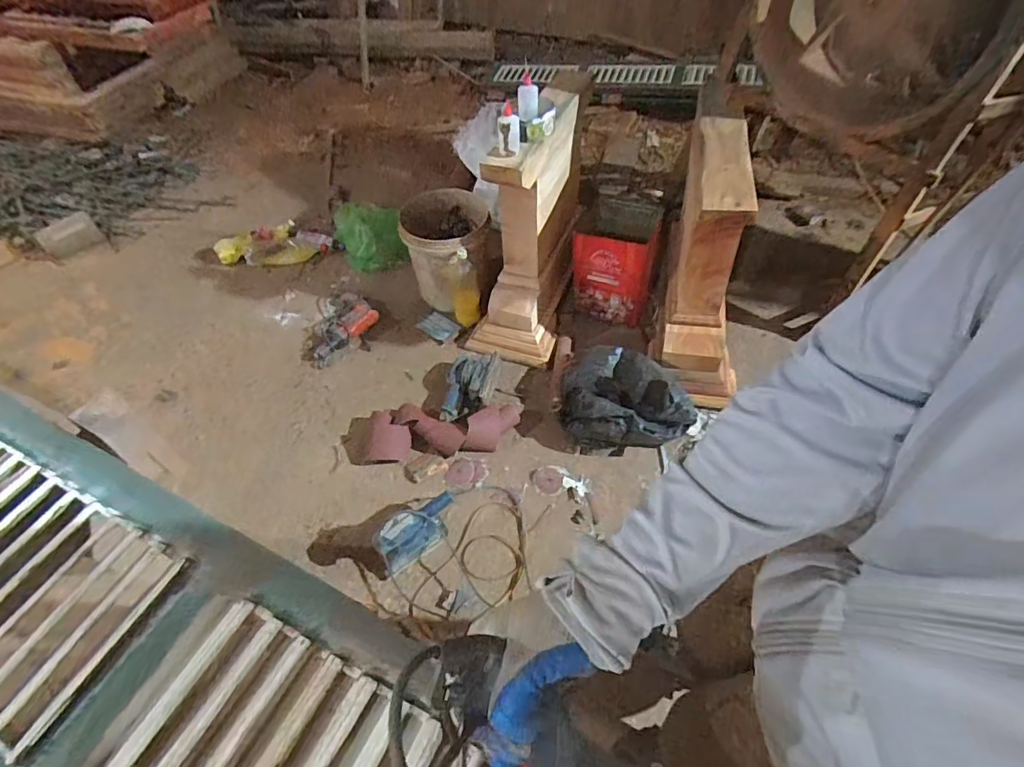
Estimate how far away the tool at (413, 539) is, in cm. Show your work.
Opposite edges: (377, 553), (454, 497)
True size parallel to the image plane ≈ 24.3 cm
Apparent size = √((454 - 377)² + (553 - 497)²) = 95 px
Focal length ≈ 510 px
Distance = focal length × true size / apparent size = 510 × 24.3 / 95 = 130.5 cm
